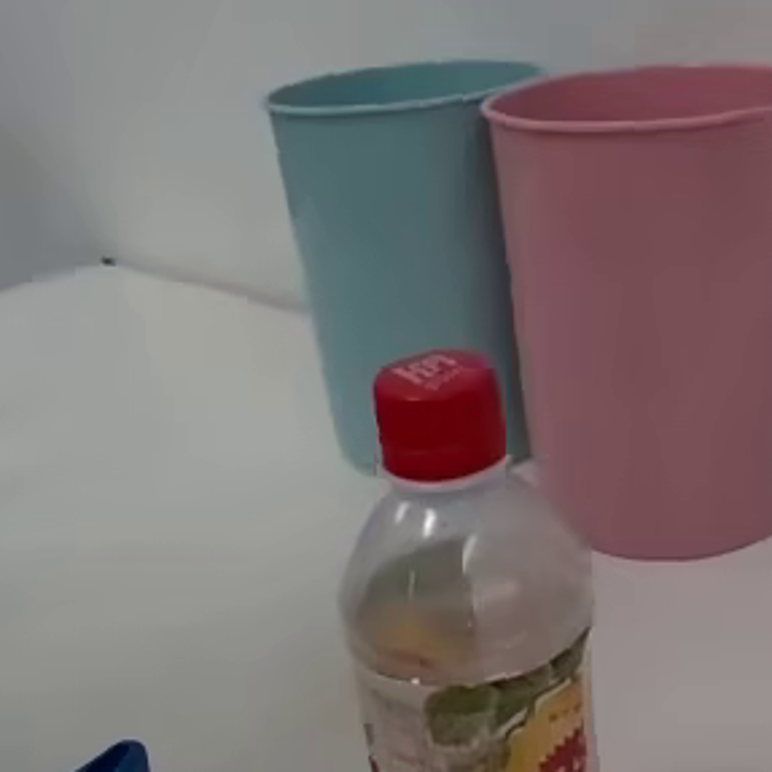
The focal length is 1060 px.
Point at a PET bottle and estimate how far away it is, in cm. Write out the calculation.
Pixel: (474, 711)
Edges: (359, 703), (590, 684)
Size in pixels = √((590 − 359)² + (703 − 684)²) = 232 px
Real size ≈ 6.1 cm
Distance from the camera = focal length × real size ÷ size in pixels = 1060 × 6.1 ÷ 232 = 27.9 cm
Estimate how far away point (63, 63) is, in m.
1.024
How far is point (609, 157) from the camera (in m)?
0.450
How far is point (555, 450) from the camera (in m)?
0.555
